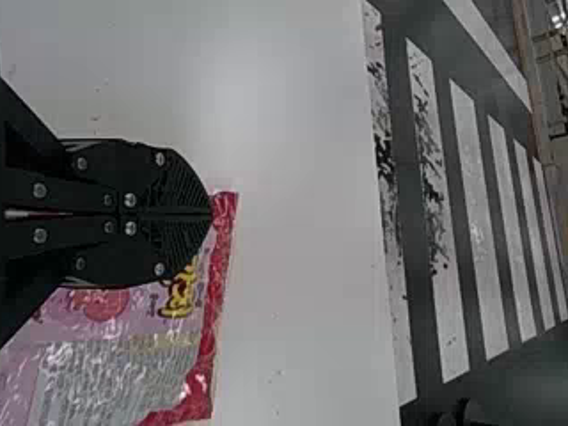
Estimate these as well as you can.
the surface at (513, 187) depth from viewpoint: 3.93m
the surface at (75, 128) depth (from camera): 0.29m
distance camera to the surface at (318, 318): 0.43m
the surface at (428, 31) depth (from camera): 2.92m
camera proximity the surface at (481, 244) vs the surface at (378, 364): the surface at (378, 364)
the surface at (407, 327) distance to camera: 1.95m
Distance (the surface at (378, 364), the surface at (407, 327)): 1.61m
